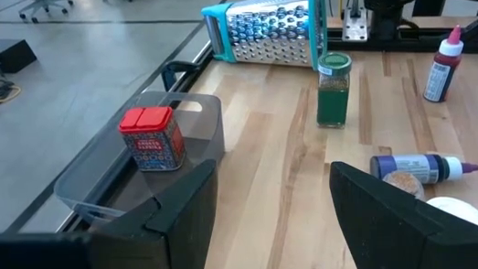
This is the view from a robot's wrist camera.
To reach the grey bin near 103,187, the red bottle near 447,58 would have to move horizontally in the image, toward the left.
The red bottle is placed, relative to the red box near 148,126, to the right in this shot.
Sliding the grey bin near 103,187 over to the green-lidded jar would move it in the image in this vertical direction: up.
